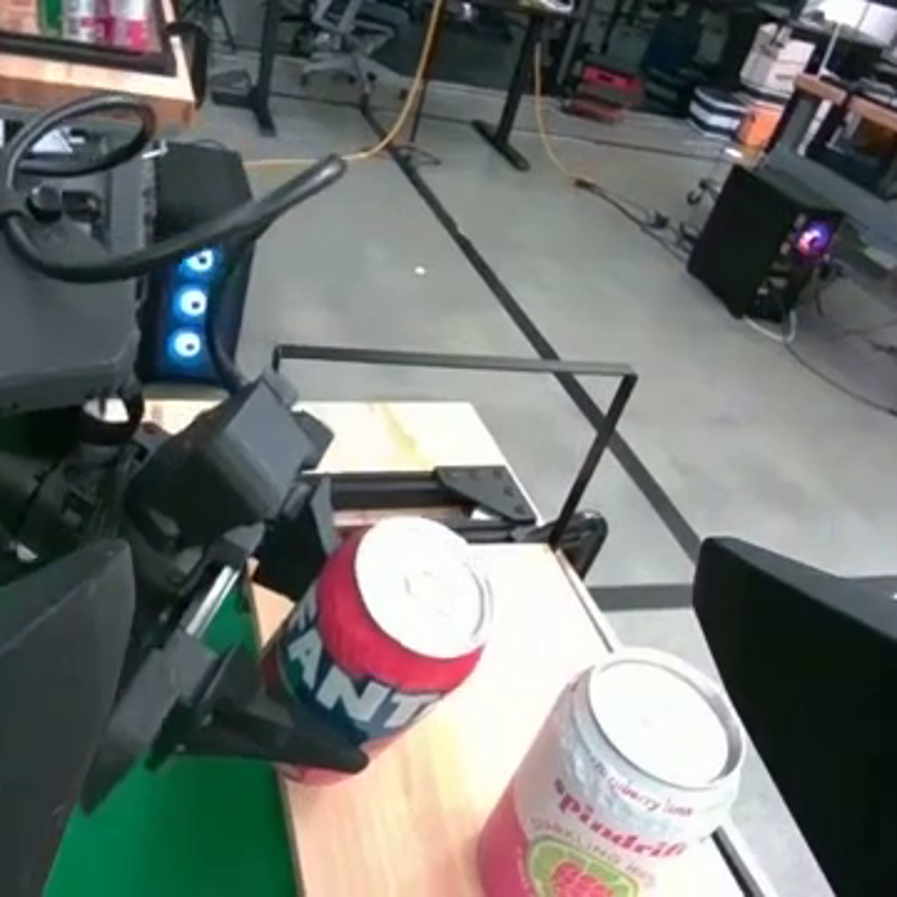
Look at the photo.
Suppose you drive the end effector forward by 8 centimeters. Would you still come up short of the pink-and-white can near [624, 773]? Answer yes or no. yes
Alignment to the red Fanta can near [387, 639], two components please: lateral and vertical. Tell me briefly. Approximately 0 centimeters to the left and 10 centimeters down.
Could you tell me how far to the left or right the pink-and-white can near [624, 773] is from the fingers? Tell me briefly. It comes to 7 centimeters to the right.
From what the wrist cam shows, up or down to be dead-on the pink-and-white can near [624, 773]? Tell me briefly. Move down in the image.
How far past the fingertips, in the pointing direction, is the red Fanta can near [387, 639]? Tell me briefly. 13 centimeters more.
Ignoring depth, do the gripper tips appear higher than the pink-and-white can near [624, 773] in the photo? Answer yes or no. Yes.
